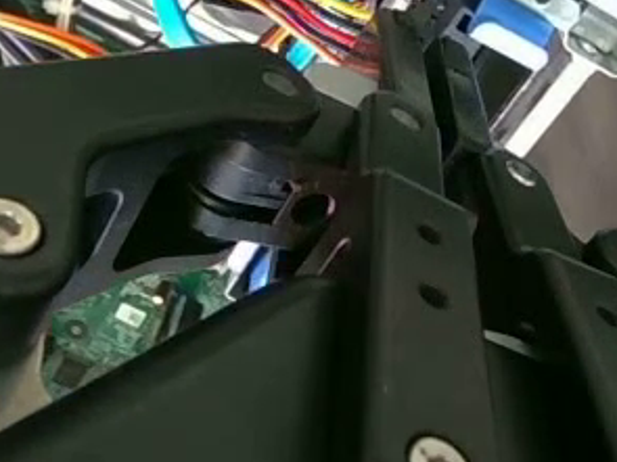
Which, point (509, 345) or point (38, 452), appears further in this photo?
point (509, 345)

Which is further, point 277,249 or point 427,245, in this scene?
point 277,249

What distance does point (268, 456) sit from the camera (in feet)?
0.229

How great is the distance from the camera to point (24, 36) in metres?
0.258

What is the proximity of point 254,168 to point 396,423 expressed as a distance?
0.049 m

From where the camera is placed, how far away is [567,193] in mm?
286

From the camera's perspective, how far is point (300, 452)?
0.071 metres

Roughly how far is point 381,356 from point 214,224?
0.042 meters

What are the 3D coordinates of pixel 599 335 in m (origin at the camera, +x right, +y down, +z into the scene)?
(0.032, 0.011, 0.091)

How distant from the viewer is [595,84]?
0.297 metres

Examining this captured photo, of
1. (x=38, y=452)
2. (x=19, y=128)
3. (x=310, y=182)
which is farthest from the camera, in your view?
(x=310, y=182)

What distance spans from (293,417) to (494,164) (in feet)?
0.231

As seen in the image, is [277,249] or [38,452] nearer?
[38,452]

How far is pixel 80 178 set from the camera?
0.082 m

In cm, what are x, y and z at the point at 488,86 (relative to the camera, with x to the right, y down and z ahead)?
(4.0, -3.2, 17.8)

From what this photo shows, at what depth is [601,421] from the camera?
0.264ft

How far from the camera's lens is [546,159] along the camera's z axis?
31.2 cm

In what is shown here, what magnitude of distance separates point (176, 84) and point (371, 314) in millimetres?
40

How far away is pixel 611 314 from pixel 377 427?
42mm

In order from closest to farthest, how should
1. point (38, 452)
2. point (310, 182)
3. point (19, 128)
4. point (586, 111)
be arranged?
point (38, 452), point (19, 128), point (310, 182), point (586, 111)

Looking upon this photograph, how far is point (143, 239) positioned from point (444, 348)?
0.150 ft

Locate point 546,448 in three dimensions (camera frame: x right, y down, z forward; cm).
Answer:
(2.4, 2.1, 8.4)

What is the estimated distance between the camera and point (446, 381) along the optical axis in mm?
75
